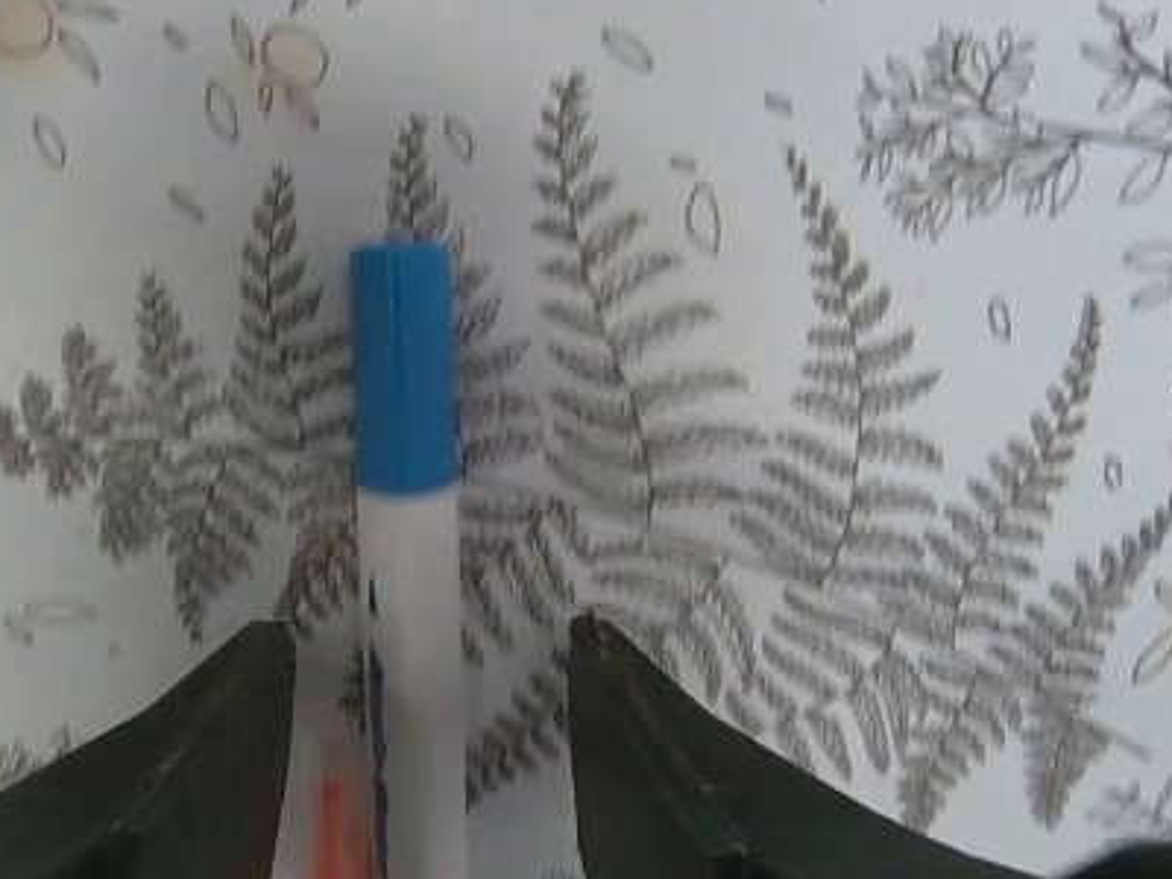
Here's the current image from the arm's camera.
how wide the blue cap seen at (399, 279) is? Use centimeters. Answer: Probably around 1.2 cm.
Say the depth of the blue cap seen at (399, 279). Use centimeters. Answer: 13.5 cm from the camera.
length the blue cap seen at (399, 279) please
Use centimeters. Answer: around 2.9 cm
